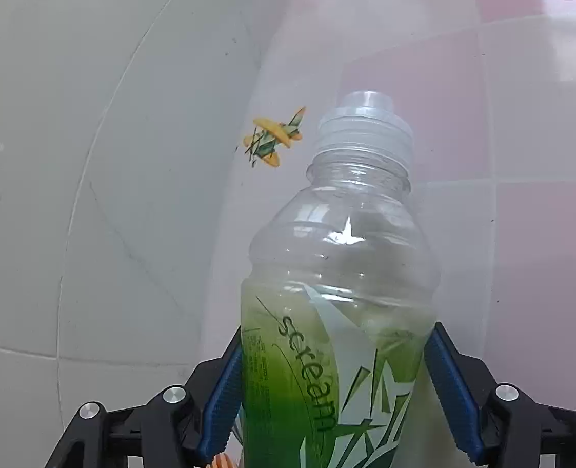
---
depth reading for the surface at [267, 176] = 19.1 centimeters
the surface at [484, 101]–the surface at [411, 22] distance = 7.5 centimeters
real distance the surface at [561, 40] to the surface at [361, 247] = 12.4 centimeters
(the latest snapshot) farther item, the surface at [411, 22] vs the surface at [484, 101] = the surface at [411, 22]
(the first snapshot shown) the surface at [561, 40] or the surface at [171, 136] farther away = the surface at [171, 136]
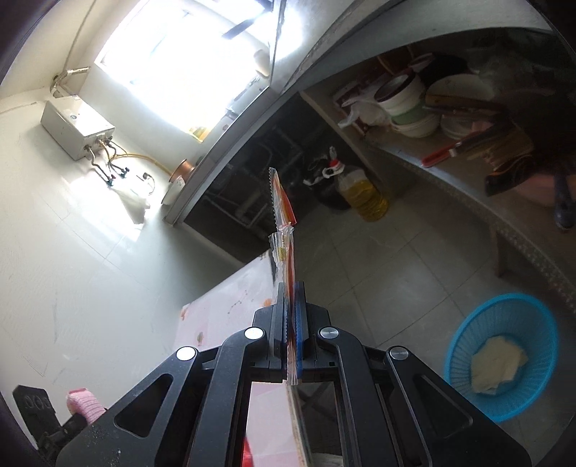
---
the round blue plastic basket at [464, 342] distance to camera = 31.9 centimeters
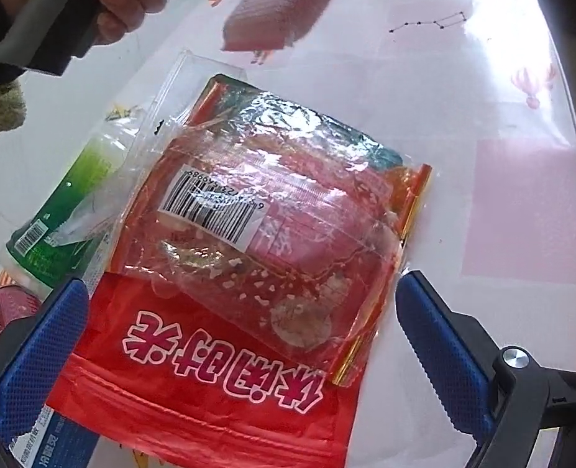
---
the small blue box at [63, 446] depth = 18.9 centimeters
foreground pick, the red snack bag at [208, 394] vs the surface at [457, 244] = the red snack bag at [208, 394]
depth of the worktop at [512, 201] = 19.5 centimeters
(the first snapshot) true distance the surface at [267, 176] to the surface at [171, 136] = 12.1 centimeters
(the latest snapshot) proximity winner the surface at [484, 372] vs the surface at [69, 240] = the surface at [484, 372]
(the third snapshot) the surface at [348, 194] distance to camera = 19.0 centimeters
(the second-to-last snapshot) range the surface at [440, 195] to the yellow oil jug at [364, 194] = 34.8 centimeters
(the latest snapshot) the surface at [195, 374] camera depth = 16.0 centimeters
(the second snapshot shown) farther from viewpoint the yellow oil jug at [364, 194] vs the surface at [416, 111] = the yellow oil jug at [364, 194]
